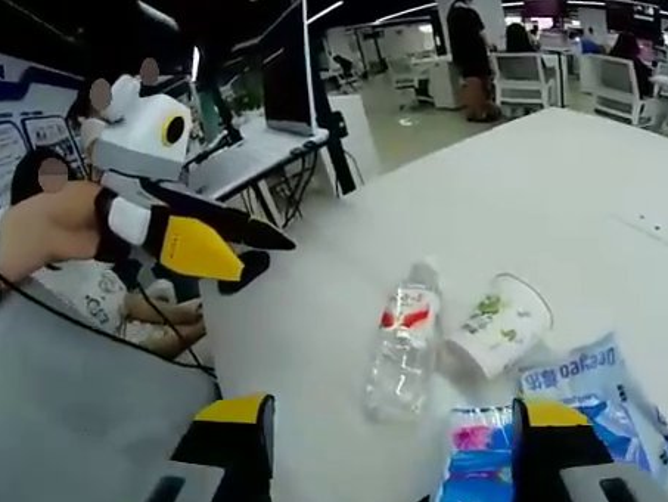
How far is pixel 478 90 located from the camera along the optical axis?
2854mm

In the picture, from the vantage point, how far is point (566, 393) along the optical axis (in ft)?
0.596

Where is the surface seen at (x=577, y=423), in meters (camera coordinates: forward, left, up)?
(0.058, -0.068, -0.050)

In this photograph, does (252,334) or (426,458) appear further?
(252,334)

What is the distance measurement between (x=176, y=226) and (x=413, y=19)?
620.4cm

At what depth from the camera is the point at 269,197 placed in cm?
172.1

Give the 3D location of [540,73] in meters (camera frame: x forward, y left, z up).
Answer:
(1.841, -1.626, 1.532)

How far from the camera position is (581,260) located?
0.959 feet

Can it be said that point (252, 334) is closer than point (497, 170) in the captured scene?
Yes

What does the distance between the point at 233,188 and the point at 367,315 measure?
0.284m

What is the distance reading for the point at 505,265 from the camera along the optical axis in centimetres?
33.7

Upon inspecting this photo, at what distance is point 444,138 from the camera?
292.2 centimetres

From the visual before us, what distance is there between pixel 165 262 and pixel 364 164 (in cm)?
210.0

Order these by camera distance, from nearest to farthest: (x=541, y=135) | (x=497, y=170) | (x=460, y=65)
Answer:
(x=497, y=170)
(x=541, y=135)
(x=460, y=65)

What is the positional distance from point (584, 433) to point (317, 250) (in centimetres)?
45.5

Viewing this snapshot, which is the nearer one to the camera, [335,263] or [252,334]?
[252,334]

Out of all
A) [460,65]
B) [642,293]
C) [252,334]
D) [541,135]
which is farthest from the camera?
[460,65]

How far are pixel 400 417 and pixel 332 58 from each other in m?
6.060

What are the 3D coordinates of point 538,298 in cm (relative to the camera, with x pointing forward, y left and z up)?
(21.4, -16.8, -4.0)

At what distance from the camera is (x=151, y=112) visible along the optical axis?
183 millimetres

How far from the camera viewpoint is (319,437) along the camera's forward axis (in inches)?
9.72

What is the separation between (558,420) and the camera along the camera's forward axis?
64mm

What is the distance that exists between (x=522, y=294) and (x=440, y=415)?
0.414 ft
